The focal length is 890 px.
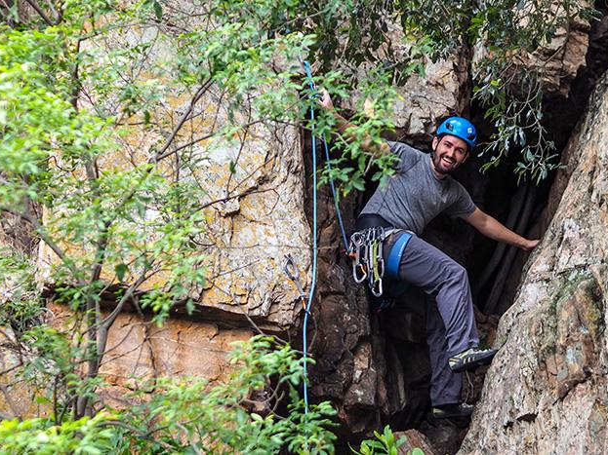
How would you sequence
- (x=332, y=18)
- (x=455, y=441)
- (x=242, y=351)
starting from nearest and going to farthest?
(x=242, y=351) < (x=332, y=18) < (x=455, y=441)

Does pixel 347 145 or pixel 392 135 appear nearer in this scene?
pixel 347 145

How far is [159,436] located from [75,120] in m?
1.73

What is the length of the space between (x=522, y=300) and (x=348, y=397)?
4.79 ft

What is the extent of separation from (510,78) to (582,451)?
2891mm

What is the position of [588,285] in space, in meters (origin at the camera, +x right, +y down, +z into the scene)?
(1.66, 0.34, 5.18)

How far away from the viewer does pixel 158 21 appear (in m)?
5.27

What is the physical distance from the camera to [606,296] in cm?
490

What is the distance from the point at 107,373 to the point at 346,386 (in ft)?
5.82

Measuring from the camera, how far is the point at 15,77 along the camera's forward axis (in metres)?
3.59

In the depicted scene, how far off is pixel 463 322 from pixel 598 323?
130 centimetres

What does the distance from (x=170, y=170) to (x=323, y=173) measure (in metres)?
2.03

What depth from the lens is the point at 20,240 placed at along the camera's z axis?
5.99m

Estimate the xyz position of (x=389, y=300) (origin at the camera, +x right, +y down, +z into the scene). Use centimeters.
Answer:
(68, 58, 706)

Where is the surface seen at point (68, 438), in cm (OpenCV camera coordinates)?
(-90, 81, 340)

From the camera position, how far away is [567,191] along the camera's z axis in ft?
21.0

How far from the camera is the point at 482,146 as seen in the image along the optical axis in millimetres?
8116

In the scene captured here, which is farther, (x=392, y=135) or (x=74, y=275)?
(x=392, y=135)

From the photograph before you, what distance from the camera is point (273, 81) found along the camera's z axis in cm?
450

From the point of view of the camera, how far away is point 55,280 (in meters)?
4.53

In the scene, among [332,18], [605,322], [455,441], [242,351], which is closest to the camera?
[242,351]

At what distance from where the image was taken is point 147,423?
14.1 ft

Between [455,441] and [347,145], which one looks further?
[455,441]
